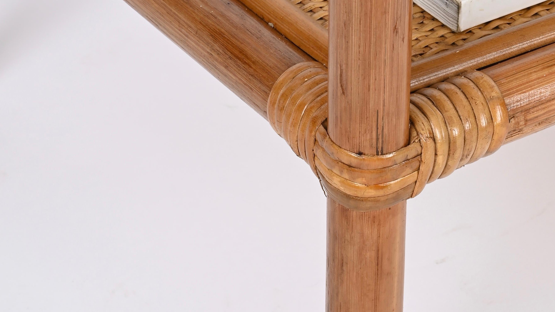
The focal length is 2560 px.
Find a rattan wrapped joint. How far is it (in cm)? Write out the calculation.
Pixel: (405, 170)
Edges: (283, 137), (505, 134)
Apparent size = √((505 - 283)² + (137 - 134)²) = 222 px
Real size ≈ 9.8 cm
Depth = focal length · real size / apparent size = 2560 · 9.8 / 222 = 113.0 cm
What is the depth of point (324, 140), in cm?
112.3
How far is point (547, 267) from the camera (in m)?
1.374
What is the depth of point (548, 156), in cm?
145.7
